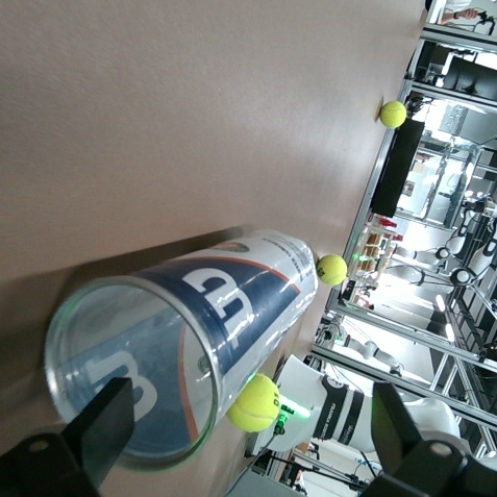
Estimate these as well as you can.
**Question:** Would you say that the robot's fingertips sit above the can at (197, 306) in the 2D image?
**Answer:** No.

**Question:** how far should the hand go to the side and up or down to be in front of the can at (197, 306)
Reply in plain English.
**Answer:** Adjust 22 millimeters to the left and 40 millimeters up.

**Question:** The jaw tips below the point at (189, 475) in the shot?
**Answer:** No.

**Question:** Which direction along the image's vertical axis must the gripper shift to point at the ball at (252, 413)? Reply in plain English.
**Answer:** Down.

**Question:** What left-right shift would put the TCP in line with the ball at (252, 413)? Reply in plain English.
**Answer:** 20 millimeters to the left, approximately.

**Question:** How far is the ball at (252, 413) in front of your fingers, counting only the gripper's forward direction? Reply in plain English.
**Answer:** I'd say 289 millimeters.

